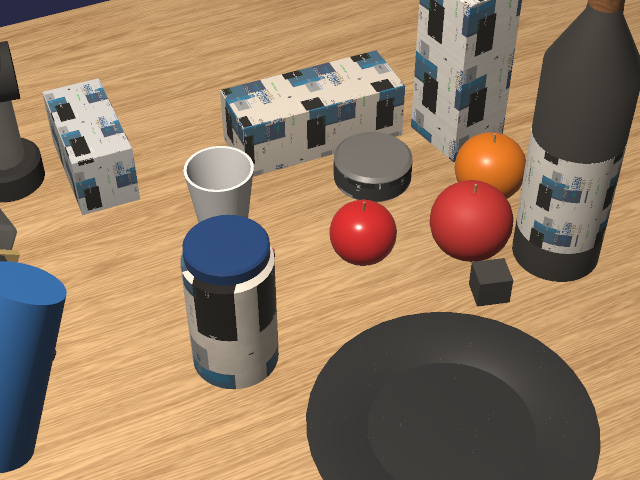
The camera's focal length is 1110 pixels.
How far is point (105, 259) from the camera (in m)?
1.136
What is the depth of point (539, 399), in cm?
99.7
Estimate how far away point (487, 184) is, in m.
1.109
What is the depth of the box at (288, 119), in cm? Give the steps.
Physical span ≈ 20.7 cm
Edges: (224, 136), (404, 89)
Span in pixels = √((404 − 224)² + (136 − 89)²) = 186 px
Depth = focal length × physical span ÷ span in pixels = 1110 × 20.7 ÷ 186 = 123.5 cm
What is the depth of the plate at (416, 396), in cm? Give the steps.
Physical span ≈ 24.9 cm
Edges: (310, 396), (589, 396)
Span in pixels = 589 − 310 = 279 px
Depth = focal length × physical span ÷ span in pixels = 1110 × 24.9 ÷ 279 = 99.1 cm
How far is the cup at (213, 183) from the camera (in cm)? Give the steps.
Physical span ≈ 6.3 cm
Edges: (188, 186), (252, 179)
Span in pixels = √((252 − 188)² + (186 − 179)²) = 64 px
Depth = focal length × physical span ÷ span in pixels = 1110 × 6.3 ÷ 64 = 109.3 cm
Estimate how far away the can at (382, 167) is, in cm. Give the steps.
Physical span ≈ 8.2 cm
Edges: (334, 167), (411, 167)
Span in pixels = 411 − 334 = 77 px
Depth = focal length × physical span ÷ span in pixels = 1110 × 8.2 ÷ 77 = 118.2 cm
